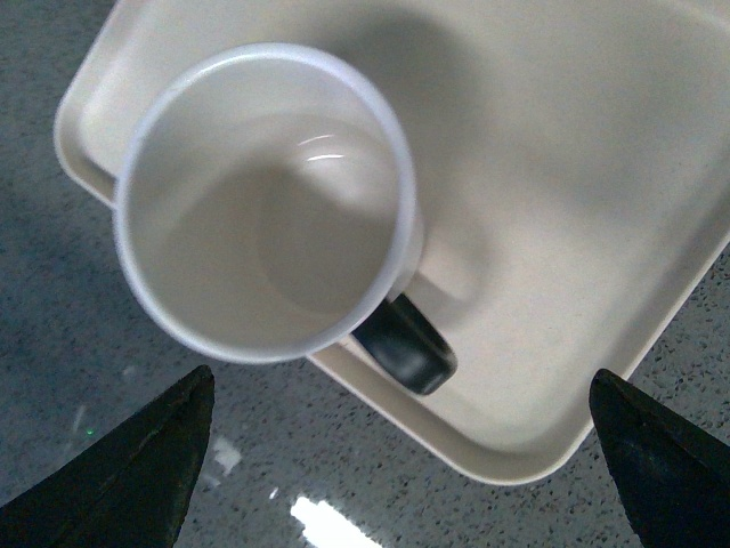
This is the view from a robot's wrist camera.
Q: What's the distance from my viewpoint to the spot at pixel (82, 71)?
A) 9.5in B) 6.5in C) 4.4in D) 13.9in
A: A
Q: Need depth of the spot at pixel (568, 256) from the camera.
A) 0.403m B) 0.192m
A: B
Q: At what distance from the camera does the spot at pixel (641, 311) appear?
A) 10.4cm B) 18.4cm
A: B
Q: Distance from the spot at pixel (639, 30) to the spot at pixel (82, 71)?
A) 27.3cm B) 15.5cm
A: A
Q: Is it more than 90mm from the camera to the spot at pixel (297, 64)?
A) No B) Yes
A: B
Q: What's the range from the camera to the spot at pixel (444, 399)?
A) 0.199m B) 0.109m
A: A
